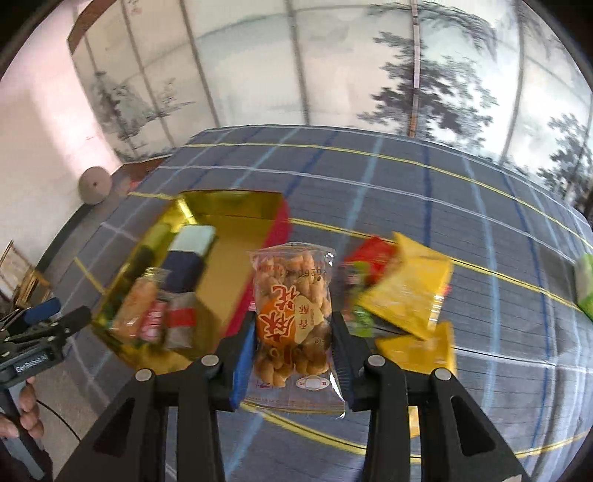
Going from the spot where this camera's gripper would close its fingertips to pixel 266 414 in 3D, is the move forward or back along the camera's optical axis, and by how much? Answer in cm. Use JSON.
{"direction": "forward", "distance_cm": 2.9}

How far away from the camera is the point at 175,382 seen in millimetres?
66

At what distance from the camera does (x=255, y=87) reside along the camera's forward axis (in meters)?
0.848

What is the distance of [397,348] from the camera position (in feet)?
0.548

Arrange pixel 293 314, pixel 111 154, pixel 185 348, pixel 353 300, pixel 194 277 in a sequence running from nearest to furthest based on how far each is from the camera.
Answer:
1. pixel 293 314
2. pixel 185 348
3. pixel 353 300
4. pixel 194 277
5. pixel 111 154

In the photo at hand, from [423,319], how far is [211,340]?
0.647 feet

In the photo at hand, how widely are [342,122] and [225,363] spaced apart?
3.456ft

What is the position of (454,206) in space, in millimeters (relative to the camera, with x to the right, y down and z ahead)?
(245, -75, 274)

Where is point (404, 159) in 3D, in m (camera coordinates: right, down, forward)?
(0.211, -0.182, 0.364)

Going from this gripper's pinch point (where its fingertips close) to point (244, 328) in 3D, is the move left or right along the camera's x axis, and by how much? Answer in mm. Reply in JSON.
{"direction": "left", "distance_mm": 23}

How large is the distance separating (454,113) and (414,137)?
223mm

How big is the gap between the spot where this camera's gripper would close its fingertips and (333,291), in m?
0.103

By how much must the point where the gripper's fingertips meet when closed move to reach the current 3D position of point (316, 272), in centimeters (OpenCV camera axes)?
(1.2, -2.8, -1.0)

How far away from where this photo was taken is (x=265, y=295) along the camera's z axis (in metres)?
0.114

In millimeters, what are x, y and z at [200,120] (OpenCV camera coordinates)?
(-526, -781, 1060)

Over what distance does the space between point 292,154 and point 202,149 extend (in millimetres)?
272

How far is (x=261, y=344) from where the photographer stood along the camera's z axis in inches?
4.07

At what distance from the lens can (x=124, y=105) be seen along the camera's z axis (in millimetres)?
1039

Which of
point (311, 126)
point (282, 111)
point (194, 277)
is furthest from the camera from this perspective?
point (282, 111)

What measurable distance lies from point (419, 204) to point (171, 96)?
4.652ft

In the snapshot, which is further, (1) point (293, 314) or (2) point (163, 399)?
(1) point (293, 314)

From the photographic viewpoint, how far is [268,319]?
10.7cm

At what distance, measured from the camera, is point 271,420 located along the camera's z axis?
0.154m

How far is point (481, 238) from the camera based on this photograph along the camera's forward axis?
232mm

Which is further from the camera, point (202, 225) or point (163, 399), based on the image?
point (202, 225)

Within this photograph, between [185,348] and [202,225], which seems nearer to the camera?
[185,348]

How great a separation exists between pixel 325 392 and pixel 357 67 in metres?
0.997
